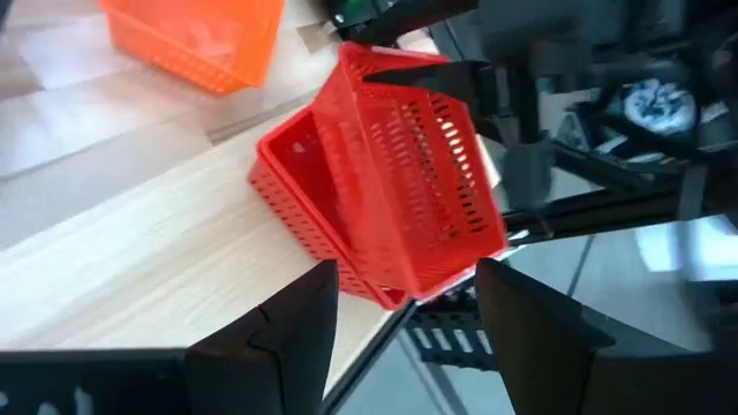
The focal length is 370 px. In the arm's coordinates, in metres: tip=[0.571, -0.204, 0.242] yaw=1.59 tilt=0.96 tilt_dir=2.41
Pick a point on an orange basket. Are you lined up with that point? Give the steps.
Orange basket: pixel (205, 39)
Where the gripper would land, going straight down: (184, 301)
Offset right in the image ≈ -0.003 m
Offset up in the image ≈ 0.230 m
Image right, in the arm's axes = (cos(yaw), sin(yaw)) = (cos(1.59), sin(1.59)) = (-0.019, 1.000)
Image up, in the arm's axes = (-sin(yaw), cos(yaw)) = (-1.000, -0.019)
Move = offset right × image right + offset up × image up = -0.003 × (-0.019, 1.000) + 0.230 × (-1.000, -0.019) = (-0.230, -0.007) m
New position = tip + move = (0.571, -0.204) + (-0.230, -0.007) = (0.341, -0.211) m
Distance to move = √((-0.230)² + (-0.007)²) = 0.230 m
Lined up (within 0.02 m)? 0.230 ≥ 0.02, so no
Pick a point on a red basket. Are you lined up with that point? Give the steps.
Red basket: pixel (398, 136)
Where the gripper would land, going straight down: (184, 301)
Offset right in the image ≈ 0.084 m
Offset up in the image ≈ 0.106 m
Image right, in the arm's axes = (cos(yaw), sin(yaw)) = (cos(1.59), sin(1.59)) = (-0.019, 1.000)
Image up, in the arm's axes = (-sin(yaw), cos(yaw)) = (-1.000, -0.019)
Move = offset right × image right + offset up × image up = 0.084 × (-0.019, 1.000) + 0.106 × (-1.000, -0.019) = (-0.108, 0.082) m
New position = tip + move = (0.571, -0.204) + (-0.108, 0.082) = (0.463, -0.122) m
Distance to move = √((-0.108)² + 0.082²) = 0.136 m
Lined up (within 0.02 m)? 0.136 ≥ 0.02, so no
